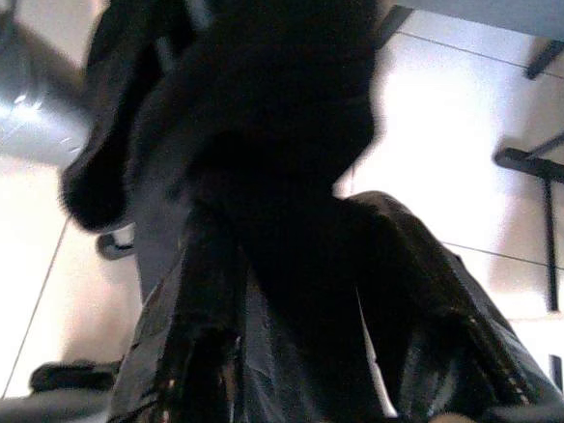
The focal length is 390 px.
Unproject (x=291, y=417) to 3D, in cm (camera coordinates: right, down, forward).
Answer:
(0.2, 4.3, 8.0)

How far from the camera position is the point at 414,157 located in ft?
2.67

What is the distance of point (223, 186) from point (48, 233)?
90.0cm

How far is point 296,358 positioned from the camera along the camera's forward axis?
0.250 ft

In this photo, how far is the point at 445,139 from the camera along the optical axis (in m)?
0.84

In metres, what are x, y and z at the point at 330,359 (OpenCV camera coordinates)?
(0.009, 0.028, 0.074)

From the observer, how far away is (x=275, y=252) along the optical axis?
0.08 meters

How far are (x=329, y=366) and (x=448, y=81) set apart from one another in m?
0.94

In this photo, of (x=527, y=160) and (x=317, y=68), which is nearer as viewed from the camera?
(x=317, y=68)

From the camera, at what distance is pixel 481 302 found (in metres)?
0.06

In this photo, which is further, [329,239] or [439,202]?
[439,202]

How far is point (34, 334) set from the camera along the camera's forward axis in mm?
752

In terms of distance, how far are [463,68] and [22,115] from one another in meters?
0.92

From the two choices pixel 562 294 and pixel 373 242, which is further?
pixel 562 294

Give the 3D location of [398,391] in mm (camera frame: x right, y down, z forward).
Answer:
(20, 31, 68)

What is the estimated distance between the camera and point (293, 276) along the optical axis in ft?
0.25

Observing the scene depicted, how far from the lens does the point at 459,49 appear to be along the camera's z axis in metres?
0.91

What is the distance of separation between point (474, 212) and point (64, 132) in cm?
75.9

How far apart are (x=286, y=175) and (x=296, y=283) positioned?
0.87 inches

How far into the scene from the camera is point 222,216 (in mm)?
78

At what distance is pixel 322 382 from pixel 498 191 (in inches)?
34.21
